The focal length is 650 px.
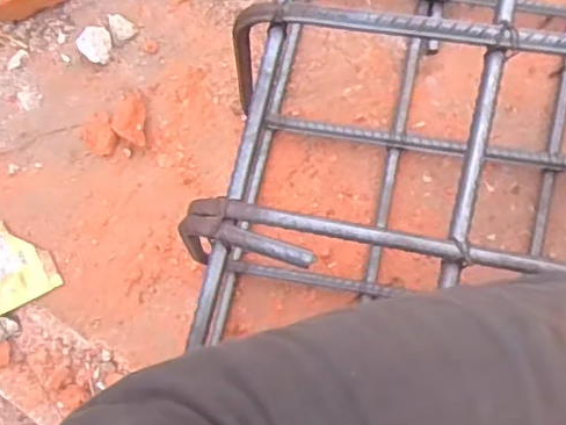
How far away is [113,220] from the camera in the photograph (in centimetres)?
53.5

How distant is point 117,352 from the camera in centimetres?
51.8

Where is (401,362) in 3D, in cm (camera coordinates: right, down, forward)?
(3.3, 4.3, 18.7)

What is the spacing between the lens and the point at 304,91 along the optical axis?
560 millimetres

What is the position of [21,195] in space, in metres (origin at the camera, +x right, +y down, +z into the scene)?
(-0.221, -0.015, 0.527)

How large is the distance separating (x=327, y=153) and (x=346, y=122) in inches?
1.22

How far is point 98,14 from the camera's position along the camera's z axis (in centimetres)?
55.8

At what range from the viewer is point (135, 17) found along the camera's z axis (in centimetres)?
56.0

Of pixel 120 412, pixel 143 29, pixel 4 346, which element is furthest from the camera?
pixel 143 29

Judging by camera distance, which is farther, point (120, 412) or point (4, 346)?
point (4, 346)

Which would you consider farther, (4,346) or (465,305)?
(4,346)

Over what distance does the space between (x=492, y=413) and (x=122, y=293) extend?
1.259 ft

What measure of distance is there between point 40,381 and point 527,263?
37.4 centimetres

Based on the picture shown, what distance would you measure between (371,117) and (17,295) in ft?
1.083

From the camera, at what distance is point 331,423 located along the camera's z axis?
0.173 metres

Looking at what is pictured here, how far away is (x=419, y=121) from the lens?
56.1cm

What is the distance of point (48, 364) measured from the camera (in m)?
0.509

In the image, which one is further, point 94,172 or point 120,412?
point 94,172

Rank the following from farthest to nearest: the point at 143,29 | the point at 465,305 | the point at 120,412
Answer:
the point at 143,29
the point at 465,305
the point at 120,412

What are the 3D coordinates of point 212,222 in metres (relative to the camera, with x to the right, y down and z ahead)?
(-0.037, 0.005, 0.333)

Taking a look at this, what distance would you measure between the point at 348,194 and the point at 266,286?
0.102 meters

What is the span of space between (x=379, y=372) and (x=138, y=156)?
1.309 ft

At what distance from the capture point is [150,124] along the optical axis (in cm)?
54.4
